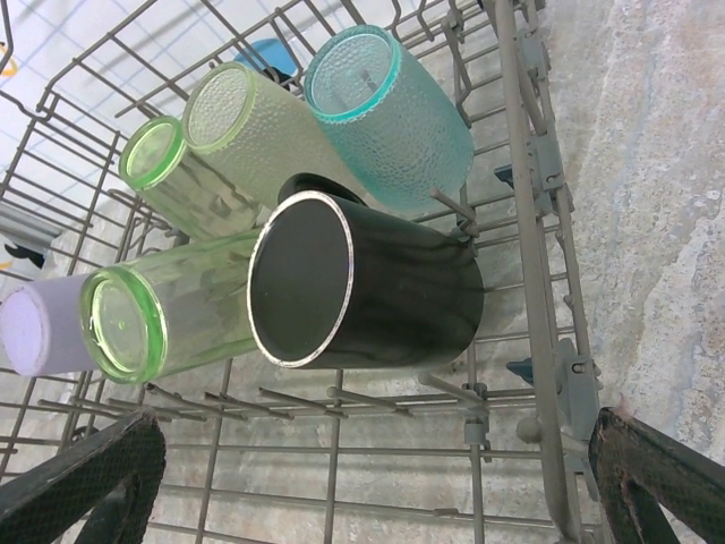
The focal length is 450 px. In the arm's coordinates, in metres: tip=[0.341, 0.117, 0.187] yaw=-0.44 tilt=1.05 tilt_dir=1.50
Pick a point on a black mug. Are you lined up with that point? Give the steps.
Black mug: at (356, 286)
Going straight down, the gripper lands at: (560, 475)
Offset right in the image ≈ -0.037 m
Offset up in the image ≈ 0.063 m
Image right, in the arm's axes = (cos(yaw), sin(yaw)) = (cos(-0.44), sin(-0.44)) = (0.905, -0.426)
Image up, in the arm's axes = (-sin(yaw), cos(yaw)) = (0.426, 0.905)
Move = offset right × image right + offset up × image up = -0.037 × (0.905, -0.426) + 0.063 × (0.426, 0.905) = (-0.007, 0.073) m
Goal = tip + move = (0.341, 0.117) + (-0.007, 0.073) = (0.334, 0.190) m
Length of the move = √((-0.007)² + 0.073²) = 0.073 m
Lined up (within 0.02 m)? 0.073 ≥ 0.02, so no
